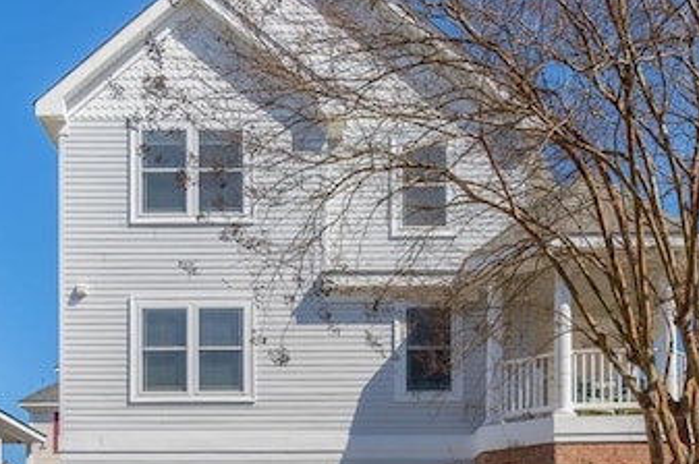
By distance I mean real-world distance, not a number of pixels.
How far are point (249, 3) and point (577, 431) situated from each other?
24.7 ft

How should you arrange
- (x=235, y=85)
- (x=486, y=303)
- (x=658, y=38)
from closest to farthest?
1. (x=658, y=38)
2. (x=486, y=303)
3. (x=235, y=85)

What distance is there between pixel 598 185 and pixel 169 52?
9212 millimetres

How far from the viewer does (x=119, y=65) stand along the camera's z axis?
2016 centimetres

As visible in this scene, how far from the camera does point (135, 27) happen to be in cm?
2013

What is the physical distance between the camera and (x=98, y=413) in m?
19.4

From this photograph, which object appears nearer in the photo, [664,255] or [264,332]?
[664,255]

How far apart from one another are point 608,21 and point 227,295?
9672 mm

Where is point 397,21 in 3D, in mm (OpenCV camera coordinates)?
(422, -1856, 11740)

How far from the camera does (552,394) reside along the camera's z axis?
57.5ft

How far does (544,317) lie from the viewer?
18.3 m

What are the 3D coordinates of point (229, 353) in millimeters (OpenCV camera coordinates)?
(-1798, 1814, 19610)

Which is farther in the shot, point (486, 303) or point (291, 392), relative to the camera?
point (291, 392)

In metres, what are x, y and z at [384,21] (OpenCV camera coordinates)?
(0.31, -1.86, 11.79)

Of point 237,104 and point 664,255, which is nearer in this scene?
point 664,255

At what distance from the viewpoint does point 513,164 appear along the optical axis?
12.8m

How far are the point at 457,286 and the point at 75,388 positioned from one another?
25.8 ft

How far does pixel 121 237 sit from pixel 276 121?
3421mm

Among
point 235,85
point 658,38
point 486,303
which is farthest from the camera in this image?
point 235,85

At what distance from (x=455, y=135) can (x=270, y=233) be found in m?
8.45

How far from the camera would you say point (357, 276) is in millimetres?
19352

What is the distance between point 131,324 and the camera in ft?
64.1

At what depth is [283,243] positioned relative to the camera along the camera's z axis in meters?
19.8
